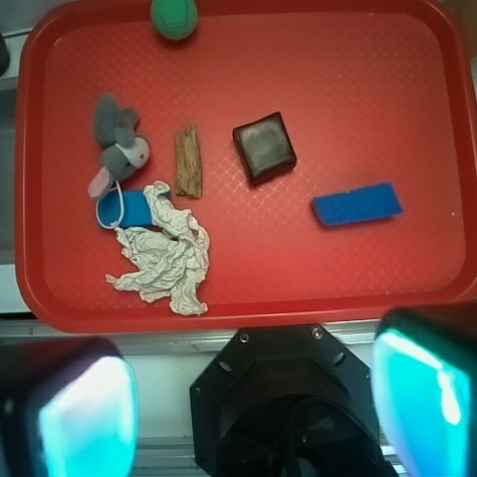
Query: Listing the green ball and the black block located at (263, 149) by position from left to right, someone accidentally reversed the order. Which ended up last, the black block located at (263, 149) or the green ball?
Result: The green ball.
Query: As a shutter curtain closes across the frame starting from the right, which is hidden last, the green ball or the black block located at (263, 149)?
Result: The green ball.
Query: If the crumpled white paper located at (164, 254) is the target, which direction of camera turn would correct the aim, left or right?
Result: Left.
